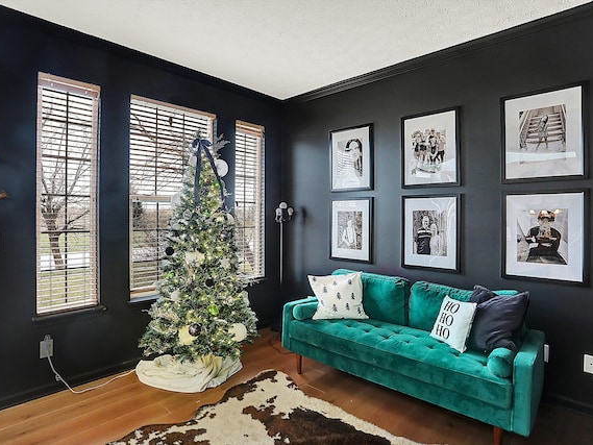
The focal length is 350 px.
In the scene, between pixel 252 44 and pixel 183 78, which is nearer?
pixel 252 44

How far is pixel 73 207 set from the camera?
2.87 meters

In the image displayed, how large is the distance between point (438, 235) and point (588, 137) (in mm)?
1283

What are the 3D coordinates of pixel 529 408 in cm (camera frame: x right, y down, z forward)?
(134, 107, 204)

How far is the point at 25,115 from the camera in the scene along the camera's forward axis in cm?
261

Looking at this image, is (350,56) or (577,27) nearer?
(577,27)

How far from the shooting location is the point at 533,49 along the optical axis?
2.78 meters

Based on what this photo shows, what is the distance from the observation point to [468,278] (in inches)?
122

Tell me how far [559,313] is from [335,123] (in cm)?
276

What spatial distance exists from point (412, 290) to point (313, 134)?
219 cm

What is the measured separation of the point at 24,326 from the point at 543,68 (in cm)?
442

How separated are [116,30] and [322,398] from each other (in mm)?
3356

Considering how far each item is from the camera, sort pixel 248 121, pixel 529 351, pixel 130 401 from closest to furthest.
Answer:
1. pixel 529 351
2. pixel 130 401
3. pixel 248 121

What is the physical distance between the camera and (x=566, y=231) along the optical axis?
263 cm

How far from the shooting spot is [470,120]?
309cm

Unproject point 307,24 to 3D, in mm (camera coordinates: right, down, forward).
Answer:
(87, -1528, 2707)

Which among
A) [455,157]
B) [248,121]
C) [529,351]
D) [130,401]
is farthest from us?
[248,121]

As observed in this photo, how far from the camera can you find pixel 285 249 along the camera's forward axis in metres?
4.61

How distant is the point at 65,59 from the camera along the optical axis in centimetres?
279

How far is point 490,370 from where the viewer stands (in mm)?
2174

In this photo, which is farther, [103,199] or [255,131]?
[255,131]

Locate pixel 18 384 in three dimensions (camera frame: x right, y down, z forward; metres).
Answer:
(-2.07, 1.20, 2.57)

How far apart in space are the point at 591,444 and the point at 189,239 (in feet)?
10.3
